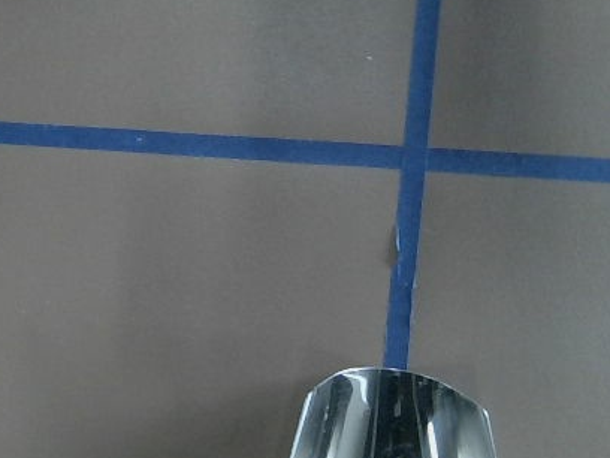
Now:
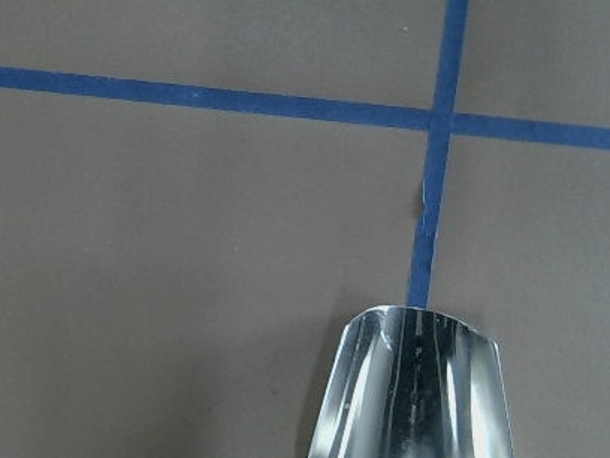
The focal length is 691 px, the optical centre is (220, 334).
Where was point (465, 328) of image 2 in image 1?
[451, 392]
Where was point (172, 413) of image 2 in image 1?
out of view
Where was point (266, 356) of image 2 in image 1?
[226, 428]
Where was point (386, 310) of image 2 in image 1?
[358, 373]
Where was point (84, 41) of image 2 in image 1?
[19, 87]
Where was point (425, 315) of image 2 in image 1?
[403, 377]
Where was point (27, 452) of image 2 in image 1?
out of view
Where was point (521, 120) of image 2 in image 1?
[505, 153]
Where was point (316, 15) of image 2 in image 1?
[269, 48]
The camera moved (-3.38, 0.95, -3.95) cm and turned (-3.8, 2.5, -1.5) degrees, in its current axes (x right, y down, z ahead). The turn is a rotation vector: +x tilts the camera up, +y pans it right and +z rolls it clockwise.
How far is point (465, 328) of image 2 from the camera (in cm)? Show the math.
Match in image 1: (451, 392)
Lens distortion: small
Corrected for the turn = (451, 392) rotated by (3.8, -2.5, 1.5) degrees = (416, 351)
Disparity in x = 416 − 465 = -49 px
Pixels from centre = 416 − 220 = 196 px
Depth = (focal length × move right − pixels from centre × move ahead) ÷ disparity = (691 × (-3.38) − 196 × (-3.95)) ÷ (-49) = (-2335.58 − (-774.2)) ÷ (-49) = -1561.38 ÷ (-49) = 31.9 cm
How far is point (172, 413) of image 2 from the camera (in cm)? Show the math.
Match in image 1: out of view, so can't triangulate
Depth ≈ 34.2 cm
